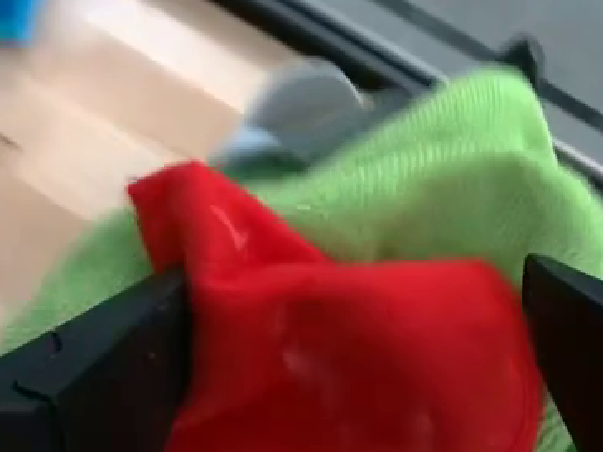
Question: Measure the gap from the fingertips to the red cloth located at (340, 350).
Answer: It's 0.018 metres.

